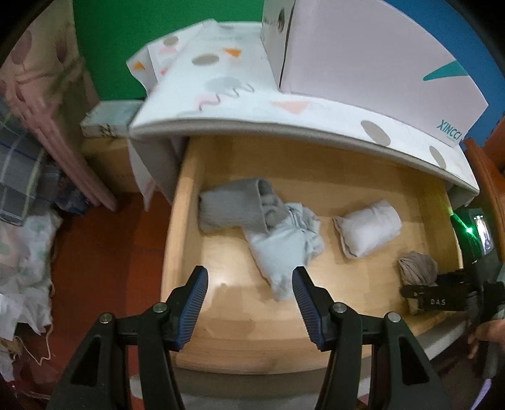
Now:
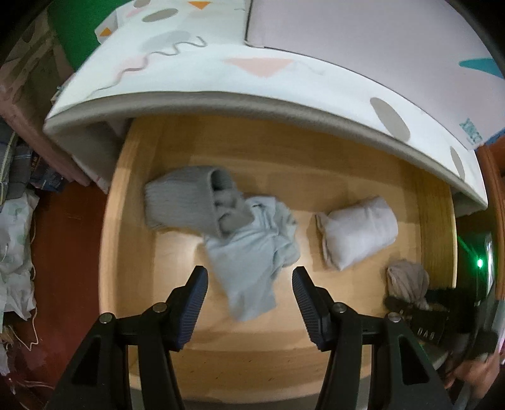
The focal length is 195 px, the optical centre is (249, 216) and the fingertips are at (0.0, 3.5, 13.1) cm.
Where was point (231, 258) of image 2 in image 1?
[272, 248]
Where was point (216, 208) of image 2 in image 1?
[263, 207]
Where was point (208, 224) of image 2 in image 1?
[257, 218]
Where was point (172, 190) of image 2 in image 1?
[225, 195]
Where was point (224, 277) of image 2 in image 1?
[266, 265]
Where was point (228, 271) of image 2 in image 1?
[269, 259]
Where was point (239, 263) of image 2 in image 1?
[278, 252]
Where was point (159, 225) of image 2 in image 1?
[211, 228]
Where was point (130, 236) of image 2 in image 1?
[189, 237]
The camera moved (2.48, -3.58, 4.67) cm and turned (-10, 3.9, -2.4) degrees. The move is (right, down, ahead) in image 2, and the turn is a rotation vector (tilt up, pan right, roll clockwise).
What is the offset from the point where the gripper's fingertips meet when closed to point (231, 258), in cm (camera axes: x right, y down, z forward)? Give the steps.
In image 1: (272, 248)
Lens distortion: small
Corrected for the turn = (272, 248) rotated by (10, -3.9, 2.4) degrees = (258, 214)
Disparity in y = 214 − 258 = -44 px
Pixels from centre = 214 − 216 = -2 px
Depth = (focal length × move down − pixels from centre × move ahead) / disparity = (195 × (-3.58) − (-2) × 4.67) / (-44) = (-698.1 − (-9.34)) / (-44) = -688.76 / (-44) = 15.7 cm
Right of the camera = (x − centre x) × depth / focal length = (231 − 249) × 15.7 / 195 = -1.4 cm
Down from the camera = (y − centre y) × depth / focal length = (258 − 216) × 15.7 / 195 = 3.4 cm
From the fingertips = (right, down, depth) − fingertips = (-1.4, 3.4, 15.7) − (0.0, 3.5, 13.1) = (-1.4, -0.1, 2.6) cm
Between the fingers? no
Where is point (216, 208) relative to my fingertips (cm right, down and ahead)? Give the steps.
In image 1: (263, 207)
Lens distortion: small
Corrected for the turn = (263, 207) rotated by (10, -3.9, 2.4) degrees = (251, 173)
Disparity in x = 251 − 216 = 35 px
Pixels from centre = 251 − 249 = 2 px
Depth = (focal length × move right − pixels from centre × move ahead) / disparity = (195 × 2.48 − 2 × 4.67) / 35 = (483.6 − 9.34) / 35 = 474.26 / 35 = 13.6 cm
Right of the camera = (x − centre x) × depth / focal length = (216 − 249) × 13.6 / 195 = -2.3 cm
Down from the camera = (y − centre y) × depth / focal length = (208 − 216) × 13.6 / 195 = -0.6 cm
From the fingertips = (right, down, depth) − fingertips = (-2.3, -0.6, 13.6) − (0.0, 3.5, 13.1) = (-2.3, -4.1, 0.5) cm
Between the fingers? no
